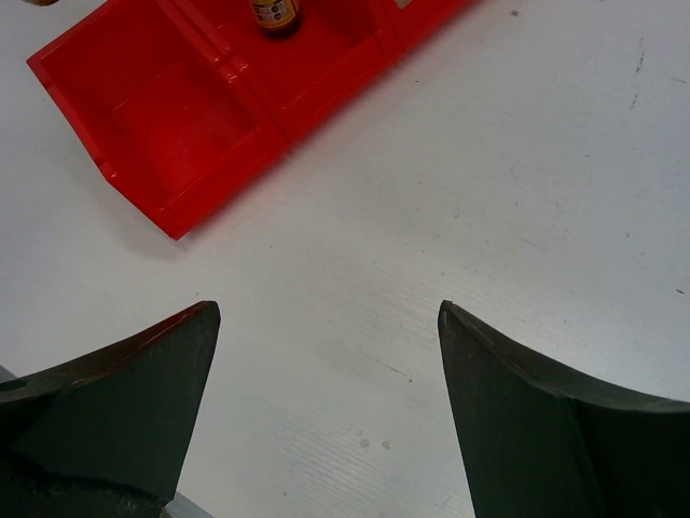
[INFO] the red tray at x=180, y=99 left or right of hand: Left.
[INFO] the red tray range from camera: 39.6cm.
